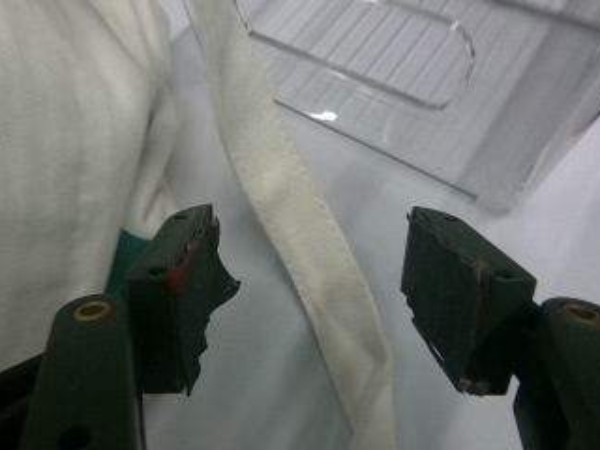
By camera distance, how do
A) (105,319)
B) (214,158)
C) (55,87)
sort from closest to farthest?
(105,319)
(55,87)
(214,158)

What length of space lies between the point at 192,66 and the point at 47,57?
125 mm

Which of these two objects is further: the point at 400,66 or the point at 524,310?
the point at 400,66

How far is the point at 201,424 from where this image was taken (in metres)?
0.133

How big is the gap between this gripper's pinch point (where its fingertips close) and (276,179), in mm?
31

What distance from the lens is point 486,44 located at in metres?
0.193

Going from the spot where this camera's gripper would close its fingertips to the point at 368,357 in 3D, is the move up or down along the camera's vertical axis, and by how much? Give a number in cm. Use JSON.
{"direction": "down", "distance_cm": 4.2}

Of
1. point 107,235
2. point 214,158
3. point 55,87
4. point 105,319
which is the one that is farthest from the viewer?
point 214,158

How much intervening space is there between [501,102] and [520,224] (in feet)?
0.189

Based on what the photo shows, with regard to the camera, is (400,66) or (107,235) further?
(400,66)

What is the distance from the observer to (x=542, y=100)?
0.580 feet

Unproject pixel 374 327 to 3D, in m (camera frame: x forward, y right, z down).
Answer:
(0.139, 0.025, 0.034)

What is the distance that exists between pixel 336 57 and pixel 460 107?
0.063 meters

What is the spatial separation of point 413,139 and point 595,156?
0.068 metres

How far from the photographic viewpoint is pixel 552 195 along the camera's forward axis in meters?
0.158

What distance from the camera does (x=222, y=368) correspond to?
0.140 metres

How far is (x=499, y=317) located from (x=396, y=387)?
0.071 meters

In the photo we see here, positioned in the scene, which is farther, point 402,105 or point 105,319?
point 402,105

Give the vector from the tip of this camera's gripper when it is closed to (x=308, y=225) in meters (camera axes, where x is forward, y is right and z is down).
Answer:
(0.030, 0.000, -0.002)

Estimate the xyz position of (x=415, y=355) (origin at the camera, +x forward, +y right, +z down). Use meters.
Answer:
(0.137, 0.038, 0.043)

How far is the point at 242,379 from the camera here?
0.138m

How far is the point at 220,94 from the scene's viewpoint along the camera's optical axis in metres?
0.112

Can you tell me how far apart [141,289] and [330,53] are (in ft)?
0.543

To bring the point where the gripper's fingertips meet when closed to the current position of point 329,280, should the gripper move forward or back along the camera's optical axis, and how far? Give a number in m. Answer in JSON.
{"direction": "forward", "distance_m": 0.031}

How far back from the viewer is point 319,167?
171mm

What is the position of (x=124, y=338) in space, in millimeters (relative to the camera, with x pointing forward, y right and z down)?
(62, -27, 18)

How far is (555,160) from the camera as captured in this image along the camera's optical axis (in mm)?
164
